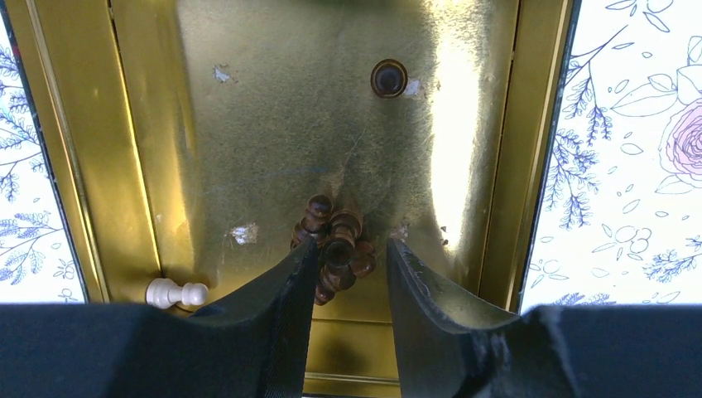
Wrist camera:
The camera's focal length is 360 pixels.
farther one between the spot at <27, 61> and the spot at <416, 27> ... the spot at <416, 27>
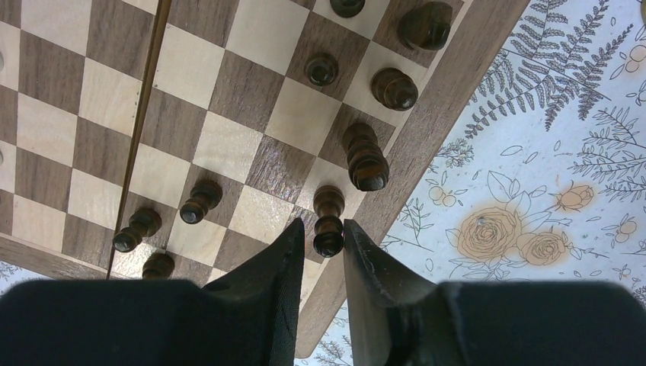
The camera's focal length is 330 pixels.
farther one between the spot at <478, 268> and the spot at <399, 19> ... the spot at <478, 268>
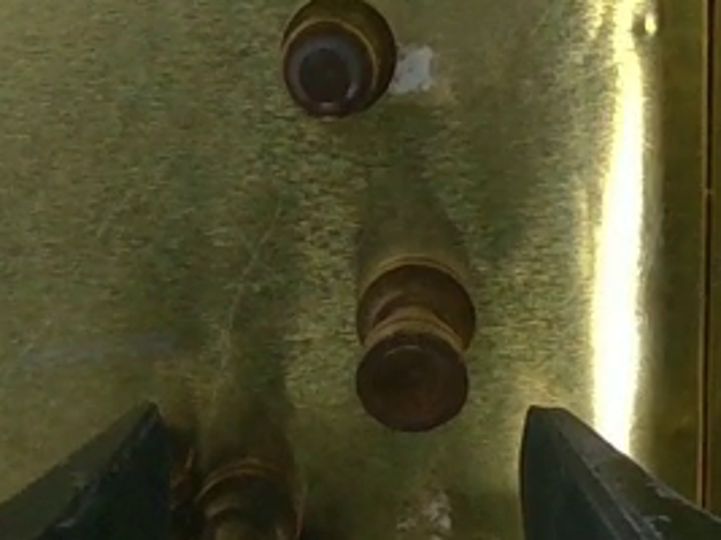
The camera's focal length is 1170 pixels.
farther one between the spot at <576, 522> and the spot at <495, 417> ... the spot at <495, 417>
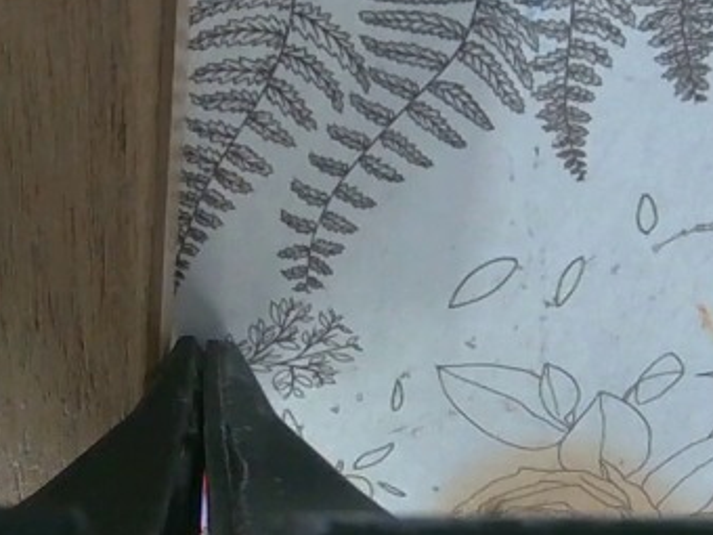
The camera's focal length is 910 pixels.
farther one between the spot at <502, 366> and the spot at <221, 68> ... the spot at <502, 366>
